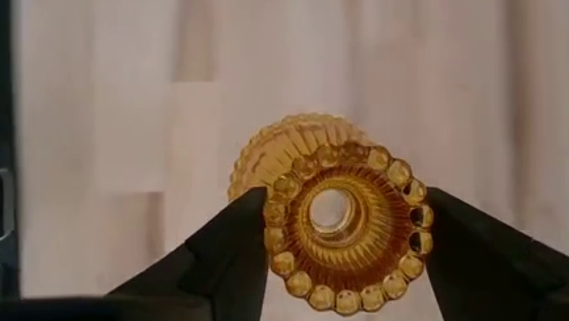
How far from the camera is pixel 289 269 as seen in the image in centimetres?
9.5

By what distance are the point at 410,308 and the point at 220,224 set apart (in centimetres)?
22.3

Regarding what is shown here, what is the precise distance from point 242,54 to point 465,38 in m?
0.144

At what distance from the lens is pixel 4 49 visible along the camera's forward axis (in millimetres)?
292

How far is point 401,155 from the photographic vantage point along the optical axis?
268 millimetres

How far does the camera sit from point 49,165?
291 millimetres

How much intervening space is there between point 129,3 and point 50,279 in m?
0.188

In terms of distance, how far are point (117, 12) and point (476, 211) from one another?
270 mm

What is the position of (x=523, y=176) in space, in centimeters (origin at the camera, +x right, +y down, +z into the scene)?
(15.1, 1.0, 26.0)

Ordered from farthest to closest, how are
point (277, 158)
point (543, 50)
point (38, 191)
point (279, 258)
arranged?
point (38, 191) > point (543, 50) > point (277, 158) > point (279, 258)

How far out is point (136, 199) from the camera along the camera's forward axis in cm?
28.5

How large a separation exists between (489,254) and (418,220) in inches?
1.07

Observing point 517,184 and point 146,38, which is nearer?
point 517,184

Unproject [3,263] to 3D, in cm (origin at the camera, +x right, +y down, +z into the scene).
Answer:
(-18.4, 6.7, 29.4)

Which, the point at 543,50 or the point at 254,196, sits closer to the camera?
the point at 254,196

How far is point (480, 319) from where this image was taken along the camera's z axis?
0.075 m

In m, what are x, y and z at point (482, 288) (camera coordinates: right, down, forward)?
(0.034, 0.022, 0.073)

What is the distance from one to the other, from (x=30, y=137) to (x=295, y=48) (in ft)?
0.606

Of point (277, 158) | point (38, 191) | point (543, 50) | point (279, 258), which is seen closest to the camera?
point (279, 258)

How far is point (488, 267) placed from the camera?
0.232 ft

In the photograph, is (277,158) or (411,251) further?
(277,158)

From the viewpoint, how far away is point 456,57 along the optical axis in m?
0.262

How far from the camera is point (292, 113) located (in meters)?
0.274
